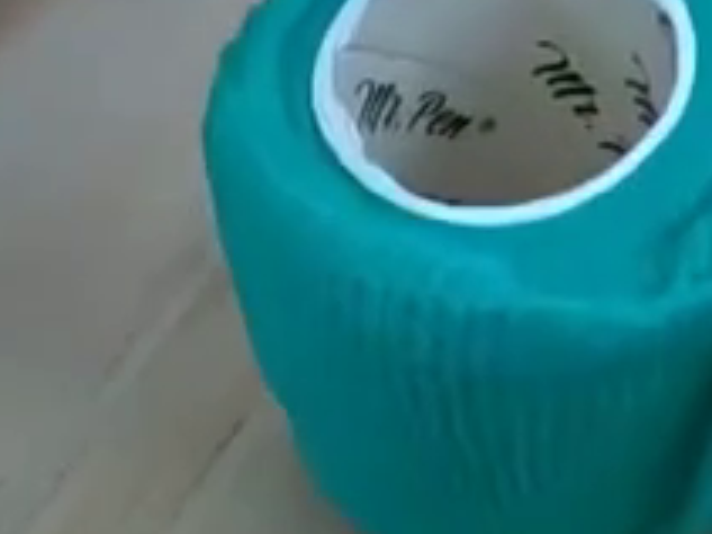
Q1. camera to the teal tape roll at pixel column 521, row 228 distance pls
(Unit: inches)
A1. 2.8

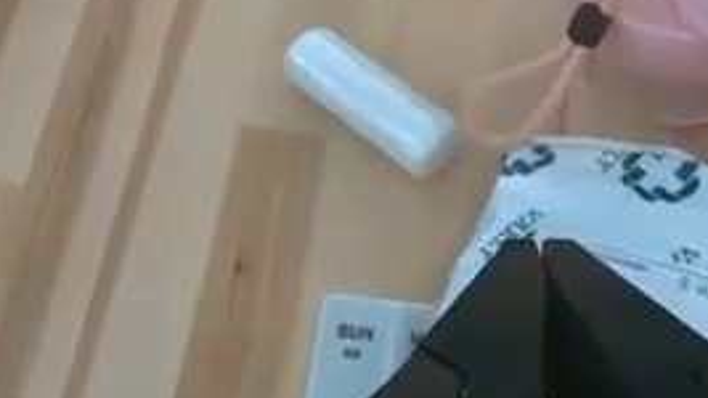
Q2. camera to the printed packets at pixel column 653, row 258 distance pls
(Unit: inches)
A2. 9.7

